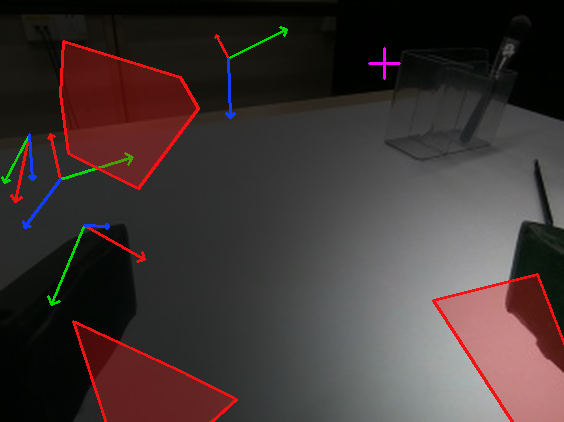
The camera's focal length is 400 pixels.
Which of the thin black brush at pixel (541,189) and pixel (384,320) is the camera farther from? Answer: The thin black brush at pixel (541,189)
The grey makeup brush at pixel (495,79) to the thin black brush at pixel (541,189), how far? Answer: 123 millimeters
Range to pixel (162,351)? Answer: 195 millimeters
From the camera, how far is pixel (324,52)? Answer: 1858 millimeters
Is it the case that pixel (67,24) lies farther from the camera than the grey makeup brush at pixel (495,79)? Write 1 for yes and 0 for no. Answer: 1
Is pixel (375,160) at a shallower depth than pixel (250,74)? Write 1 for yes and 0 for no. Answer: 1
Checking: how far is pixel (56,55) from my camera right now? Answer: 1253 millimeters
